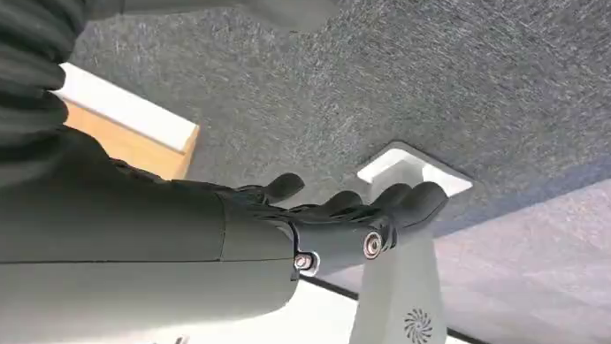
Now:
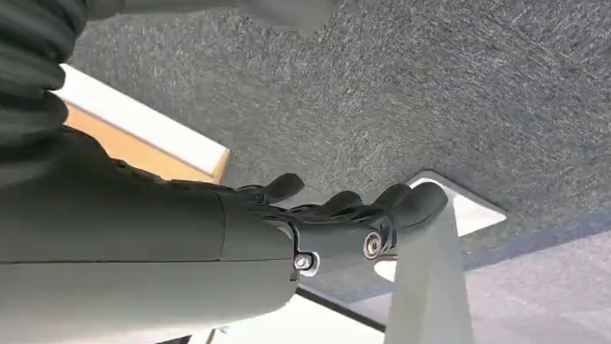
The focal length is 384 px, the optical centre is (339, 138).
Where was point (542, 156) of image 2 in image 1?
[505, 124]
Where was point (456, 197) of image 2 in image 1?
[425, 166]
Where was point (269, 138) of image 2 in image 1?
[239, 113]
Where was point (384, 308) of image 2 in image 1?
[357, 278]
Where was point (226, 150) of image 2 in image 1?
[196, 127]
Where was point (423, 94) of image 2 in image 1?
[390, 65]
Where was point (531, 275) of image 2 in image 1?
[496, 239]
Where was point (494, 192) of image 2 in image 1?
[461, 160]
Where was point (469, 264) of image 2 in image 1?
[439, 232]
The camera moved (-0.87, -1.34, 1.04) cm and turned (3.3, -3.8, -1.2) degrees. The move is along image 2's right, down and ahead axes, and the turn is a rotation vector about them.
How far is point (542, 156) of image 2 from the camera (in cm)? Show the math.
Match in image 1: (505, 124)
Lens distortion: small
Without the rotation = (505, 124) rotated by (-3.3, 3.8, 1.2) degrees = (536, 150)
Shift in x = 536 − 542 = -6 px, too small to triangulate
Depth by eye ≈ 87.2 cm
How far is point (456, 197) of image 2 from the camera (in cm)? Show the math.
Match in image 1: (425, 166)
Lens distortion: small
Without the rotation = (425, 166) rotated by (-3.3, 3.8, 1.2) degrees = (452, 191)
Shift in y = 191 − 197 = -6 px, too small to triangulate
Depth by eye ≈ 106.6 cm
